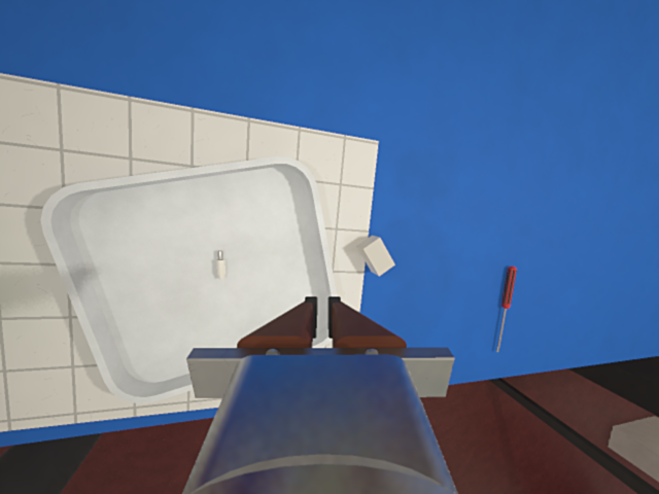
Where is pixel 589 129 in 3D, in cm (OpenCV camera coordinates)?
(44.5, -20.2, 42.7)

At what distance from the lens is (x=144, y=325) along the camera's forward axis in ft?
0.958

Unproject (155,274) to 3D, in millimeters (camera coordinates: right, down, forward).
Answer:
(-200, 31, 287)

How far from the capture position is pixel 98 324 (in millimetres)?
268

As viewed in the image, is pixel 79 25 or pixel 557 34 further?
pixel 557 34

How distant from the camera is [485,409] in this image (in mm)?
1515

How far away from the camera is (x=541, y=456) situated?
1.729 meters

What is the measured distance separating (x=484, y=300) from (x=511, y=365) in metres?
0.158

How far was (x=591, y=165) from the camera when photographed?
441mm

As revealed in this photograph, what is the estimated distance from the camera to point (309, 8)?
0.289 metres

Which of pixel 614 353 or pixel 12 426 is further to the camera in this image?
pixel 614 353

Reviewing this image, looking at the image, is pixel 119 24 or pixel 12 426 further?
pixel 12 426

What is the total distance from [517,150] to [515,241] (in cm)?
14.7

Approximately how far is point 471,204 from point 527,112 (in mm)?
169

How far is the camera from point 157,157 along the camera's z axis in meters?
0.273

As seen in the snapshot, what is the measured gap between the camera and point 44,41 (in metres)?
0.236

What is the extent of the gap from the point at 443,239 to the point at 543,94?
278 mm
